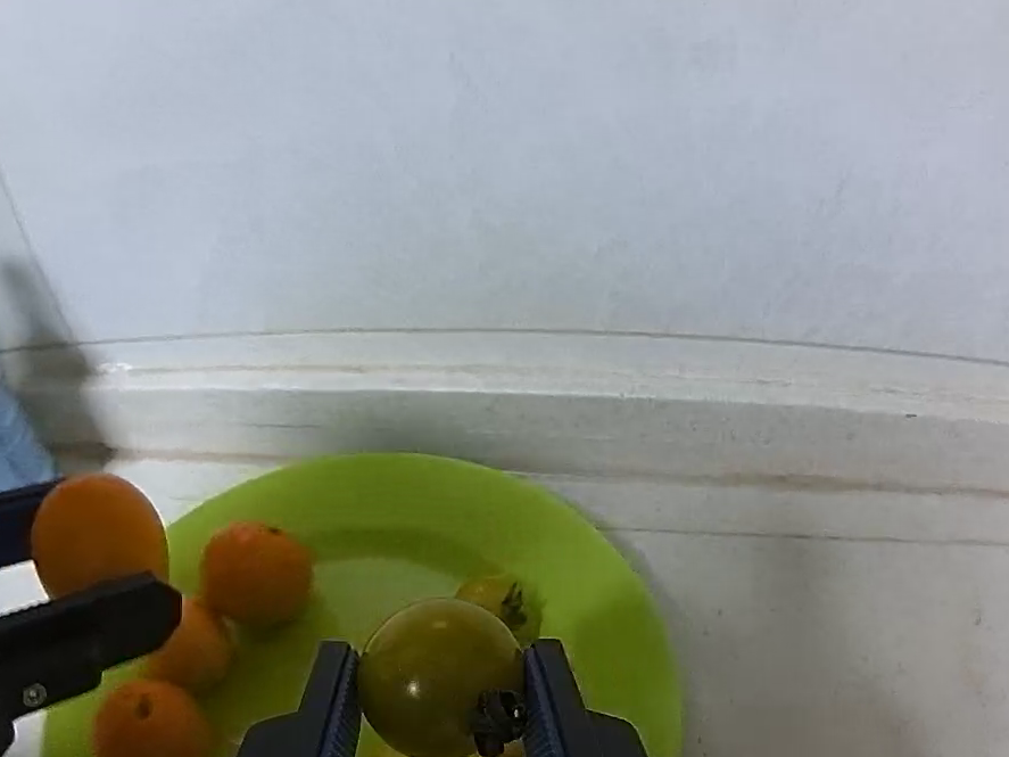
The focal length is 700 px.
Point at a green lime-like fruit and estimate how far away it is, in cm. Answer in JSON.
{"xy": [431, 656], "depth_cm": 10.8}
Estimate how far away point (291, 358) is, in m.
0.302
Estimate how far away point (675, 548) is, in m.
0.265
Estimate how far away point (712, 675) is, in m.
0.224
